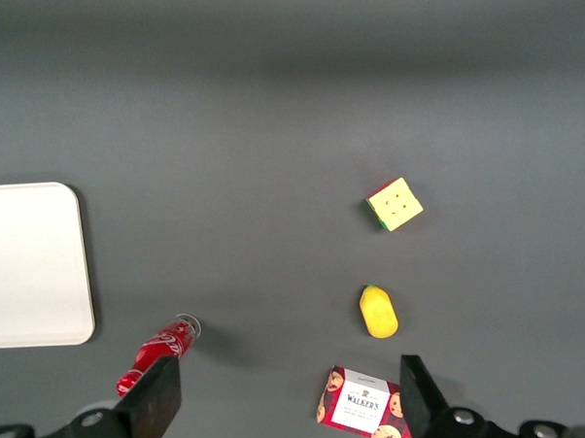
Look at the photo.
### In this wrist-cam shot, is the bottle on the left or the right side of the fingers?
left

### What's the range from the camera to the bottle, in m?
0.516 meters

